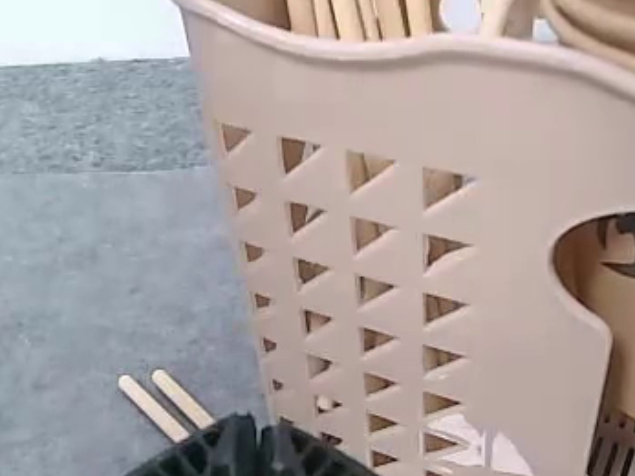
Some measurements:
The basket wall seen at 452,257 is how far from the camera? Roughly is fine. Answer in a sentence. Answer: The photo places the basket wall seen at 452,257 at a depth of 15 cm.
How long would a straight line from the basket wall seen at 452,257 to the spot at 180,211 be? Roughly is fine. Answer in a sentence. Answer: distance from the basket wall seen at 452,257 to the spot at 180,211 is roughly 24 cm
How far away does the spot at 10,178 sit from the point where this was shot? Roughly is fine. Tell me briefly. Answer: The spot at 10,178 is at a depth of 41 cm.
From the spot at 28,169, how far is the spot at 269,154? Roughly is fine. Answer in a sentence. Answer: The estimated distance from the spot at 269,154 to the spot at 28,169 is 29 cm.
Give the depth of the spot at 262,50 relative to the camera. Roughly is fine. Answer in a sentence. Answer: The distance between the lens and the spot at 262,50 is 15 cm.
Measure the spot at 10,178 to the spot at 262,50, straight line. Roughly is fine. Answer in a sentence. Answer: The segment joining the spot at 10,178 and the spot at 262,50 has a length of 30 cm.
